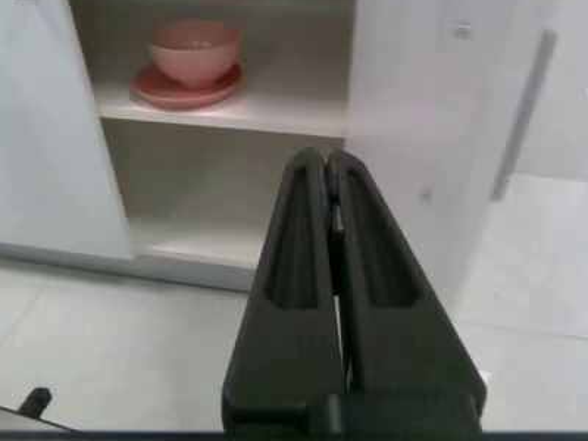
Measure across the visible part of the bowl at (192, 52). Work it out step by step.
True size ≈ 12.4 cm
Opposite edges: (152, 52), (237, 52)
Size in pixels = 237 - 152 = 85 px
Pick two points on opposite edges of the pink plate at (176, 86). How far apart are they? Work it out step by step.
True size ≈ 16.0 cm
Opposite edges: (134, 86), (238, 88)
Size in pixels = sqrt((238 - 134)^2 + (88 - 86)^2) = 104 px
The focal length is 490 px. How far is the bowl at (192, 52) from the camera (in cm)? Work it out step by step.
Distance from the camera = focal length * true size / size in pixels = 490 * 12.4 / 85 = 71.5 cm
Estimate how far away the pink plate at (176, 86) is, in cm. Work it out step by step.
Distance from the camera = focal length * true size / size in pixels = 490 * 16.0 / 104 = 75.4 cm
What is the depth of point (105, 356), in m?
0.840
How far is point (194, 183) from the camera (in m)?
0.999
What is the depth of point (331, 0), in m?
1.043
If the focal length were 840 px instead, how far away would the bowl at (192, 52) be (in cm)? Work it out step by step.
Distance from the camera = focal length * true size / size in pixels = 840 * 12.4 / 85 = 122.5 cm
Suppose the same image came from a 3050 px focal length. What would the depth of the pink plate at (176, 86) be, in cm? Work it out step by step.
Distance from the camera = focal length * true size / size in pixels = 3050 * 16.0 / 104 = 469.2 cm
